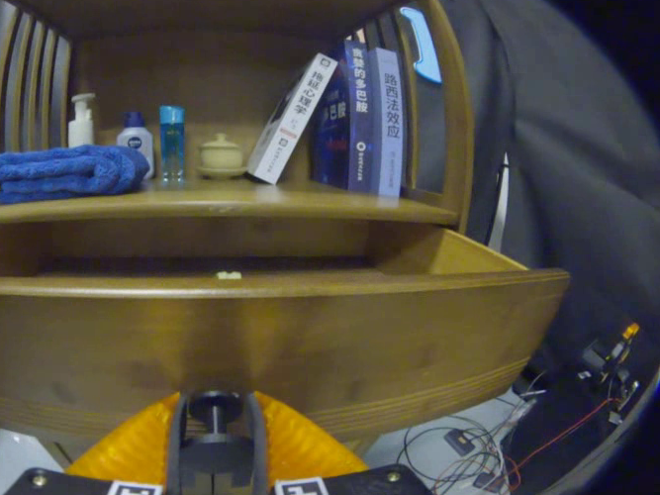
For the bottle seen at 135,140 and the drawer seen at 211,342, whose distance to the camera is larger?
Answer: the bottle
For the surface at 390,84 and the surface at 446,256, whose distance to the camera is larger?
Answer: the surface at 390,84
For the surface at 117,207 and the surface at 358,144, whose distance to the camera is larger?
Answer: the surface at 358,144
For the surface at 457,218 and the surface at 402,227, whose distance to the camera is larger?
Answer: the surface at 402,227
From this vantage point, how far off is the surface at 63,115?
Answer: 38.4 cm
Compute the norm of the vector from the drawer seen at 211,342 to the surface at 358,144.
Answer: 38.5 cm
